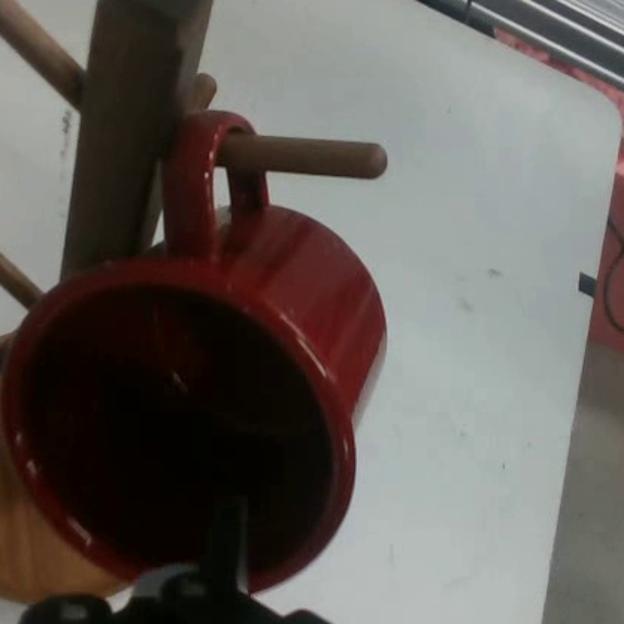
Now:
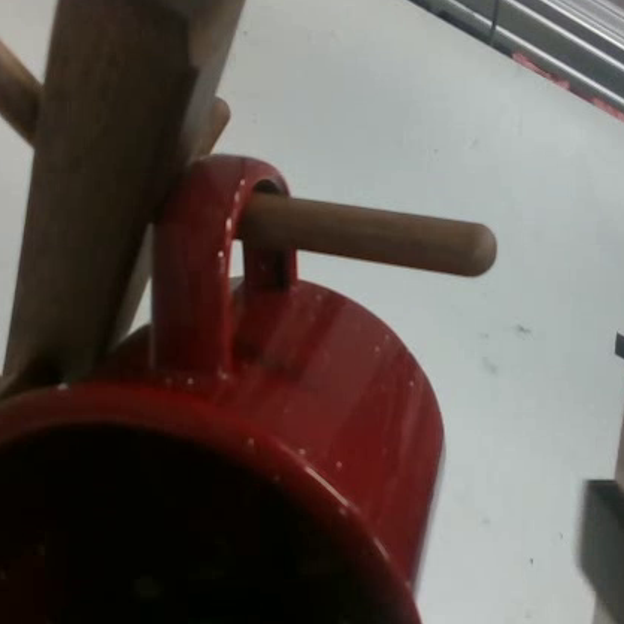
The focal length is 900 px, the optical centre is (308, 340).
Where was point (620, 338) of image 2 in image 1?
[583, 276]
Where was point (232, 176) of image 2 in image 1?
[212, 123]
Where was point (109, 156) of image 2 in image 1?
[129, 113]
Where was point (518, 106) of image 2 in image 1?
[488, 76]
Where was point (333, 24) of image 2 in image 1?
[317, 11]
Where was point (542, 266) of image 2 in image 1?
[512, 217]
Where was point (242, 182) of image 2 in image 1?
[219, 127]
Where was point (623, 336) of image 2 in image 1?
[586, 275]
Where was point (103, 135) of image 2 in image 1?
[125, 99]
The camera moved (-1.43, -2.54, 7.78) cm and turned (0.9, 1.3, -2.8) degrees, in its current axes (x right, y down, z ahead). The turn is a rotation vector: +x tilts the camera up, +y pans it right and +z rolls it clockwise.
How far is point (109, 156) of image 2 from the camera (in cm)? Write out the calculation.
Same point in image 1: (129, 113)
Lens distortion: small
Corrected for the turn = (129, 113) rotated by (-0.9, -1.3, 2.8) degrees = (119, 118)
Disparity in y = 118 - 156 = -38 px
Pixels from centre = 118 - 340 = -222 px
Depth = (focal length * move down - pixels from centre * move ahead) / disparity = (900 * (-2.54) - (-222) * 7.78) / (-38) = (-2286 - (-1727.16)) / (-38) = -558.84 / (-38) = 14.7 cm
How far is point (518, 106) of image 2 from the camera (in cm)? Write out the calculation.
Same point in image 1: (488, 76)
Lens distortion: small
Corrected for the turn = (488, 76) rotated by (-0.9, -1.3, 2.8) degrees = (478, 101)
Disparity in x = 478 - 518 = -40 px
Pixels from centre = 478 - 308 = 170 px
Depth = (focal length * move right - pixels from centre * move ahead) / disparity = (900 * (-1.43) - 170 * 7.78) / (-40) = (-1287 - 1322.6) / (-40) = -2609.6 / (-40) = 65.2 cm
